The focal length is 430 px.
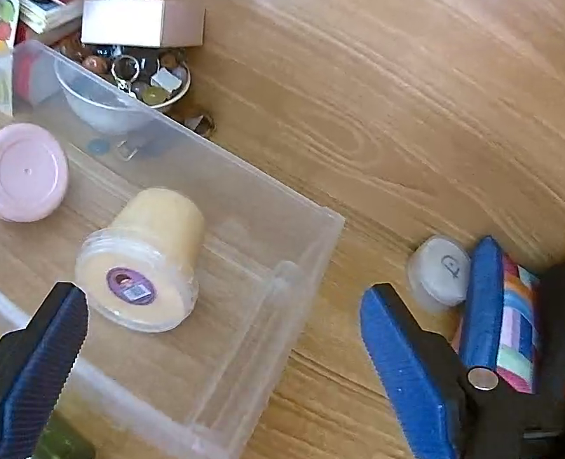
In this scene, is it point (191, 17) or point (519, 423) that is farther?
point (191, 17)

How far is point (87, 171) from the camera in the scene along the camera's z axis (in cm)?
29.8

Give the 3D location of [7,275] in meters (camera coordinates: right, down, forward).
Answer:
(-0.169, 0.033, 0.229)

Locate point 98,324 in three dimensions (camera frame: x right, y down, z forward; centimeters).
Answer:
(-10.8, 5.9, 24.0)

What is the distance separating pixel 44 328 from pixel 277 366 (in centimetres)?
12.8

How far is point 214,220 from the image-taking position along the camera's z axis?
0.974 feet

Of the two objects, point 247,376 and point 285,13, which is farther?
point 285,13

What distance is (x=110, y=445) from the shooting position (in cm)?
20.4

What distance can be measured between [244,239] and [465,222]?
0.202 m

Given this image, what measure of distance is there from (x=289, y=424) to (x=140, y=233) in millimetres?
150

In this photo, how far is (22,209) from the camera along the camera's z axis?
22.1 centimetres

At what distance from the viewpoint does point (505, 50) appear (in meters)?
0.260

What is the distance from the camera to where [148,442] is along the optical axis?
213 mm

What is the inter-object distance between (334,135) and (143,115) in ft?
0.533

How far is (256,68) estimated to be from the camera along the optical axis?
33.3 centimetres

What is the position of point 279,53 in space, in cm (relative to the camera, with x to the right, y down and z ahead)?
(0.0, -13.7, 32.0)

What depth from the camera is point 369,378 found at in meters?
0.299

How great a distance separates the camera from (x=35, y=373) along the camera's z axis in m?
0.070

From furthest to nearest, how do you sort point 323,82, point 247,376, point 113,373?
point 323,82 > point 247,376 > point 113,373

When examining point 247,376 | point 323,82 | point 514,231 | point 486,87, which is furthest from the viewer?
point 514,231

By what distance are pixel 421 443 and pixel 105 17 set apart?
1.017ft

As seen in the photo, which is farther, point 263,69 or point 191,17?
point 263,69

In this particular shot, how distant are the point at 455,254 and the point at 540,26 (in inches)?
8.15
